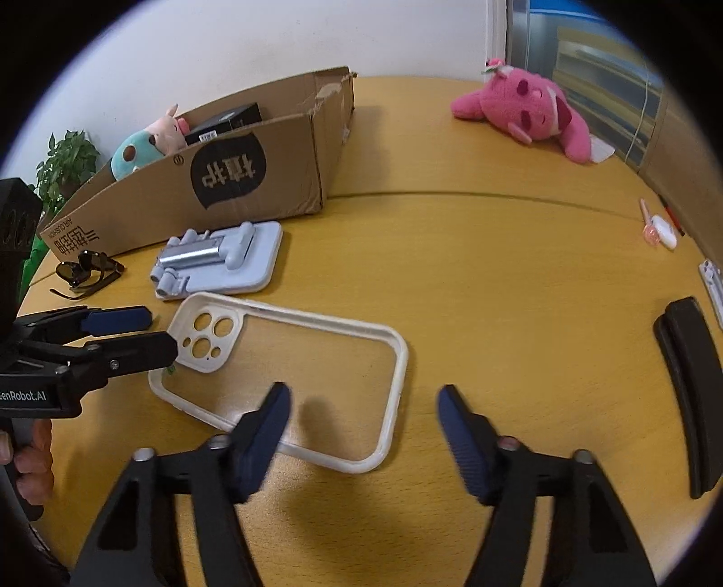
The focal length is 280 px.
<question>How far does the spot at (426, 315) lie from the point of view of this shot? Tell me briefly.</question>
<answer>I'd say 15.5 cm.</answer>
<question>How far does the spot at (227, 129) lie from the point of view of this shot? Tell me briefly.</question>
<answer>I'd say 31.8 cm.</answer>
<question>How far does the spot at (464, 459) lie from the point of view of this shot? Tell me briefly.</question>
<answer>I'd say 8.0 cm.</answer>
<question>How far does the spot at (503, 361) lie from the point of view of this shot? Tell me briefly.</question>
<answer>I'd say 13.5 cm.</answer>
<question>How far does the spot at (170, 431) lie from the point of view of this shot? Tell me briefly.</question>
<answer>I'd say 12.4 cm.</answer>
<question>How far does the spot at (199, 443) lie from the point of view of this shot? Tell me briefly.</question>
<answer>I'd say 12.1 cm.</answer>
